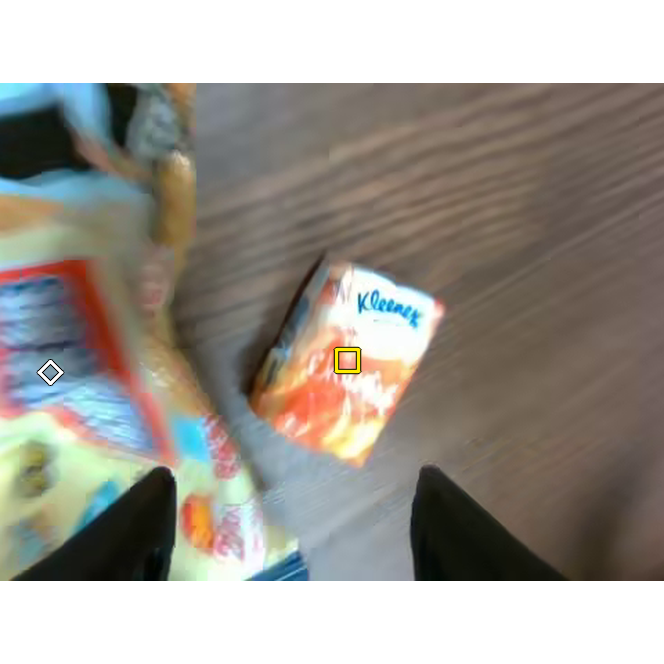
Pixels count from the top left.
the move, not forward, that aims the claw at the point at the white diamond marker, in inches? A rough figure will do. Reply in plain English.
2 inches to the left and 1 inch up.

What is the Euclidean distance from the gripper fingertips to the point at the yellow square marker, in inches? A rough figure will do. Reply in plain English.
About 3 inches from the point at the yellow square marker.

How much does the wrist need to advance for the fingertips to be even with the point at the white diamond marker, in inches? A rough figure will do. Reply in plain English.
Estimated 1 inch.

